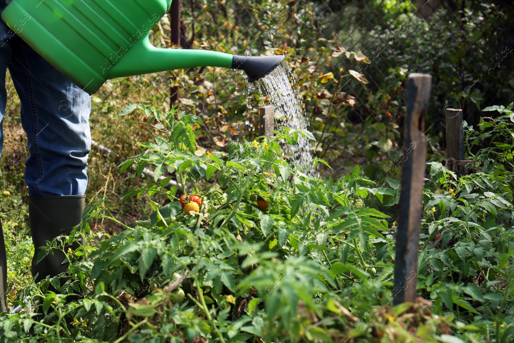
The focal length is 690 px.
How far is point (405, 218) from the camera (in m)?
1.286
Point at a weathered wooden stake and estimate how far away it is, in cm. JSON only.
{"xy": [411, 188], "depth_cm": 127.4}
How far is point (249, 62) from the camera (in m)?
1.804
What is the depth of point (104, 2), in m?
1.743
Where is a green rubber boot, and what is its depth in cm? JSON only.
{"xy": [52, 227], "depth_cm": 193.9}
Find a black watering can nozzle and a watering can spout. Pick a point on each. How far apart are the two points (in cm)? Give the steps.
Black watering can nozzle: pixel (256, 65), depth ≈ 181.1 cm
Watering can spout: pixel (187, 59), depth ≈ 180.6 cm
Gap across the image ≈ 18.1 cm
Depth gap = 181.1 − 180.6 = 0.5 cm
Distance = √(gap across the image² + depth gap²) = √(18.1² + 0.5²) = 18.1 cm
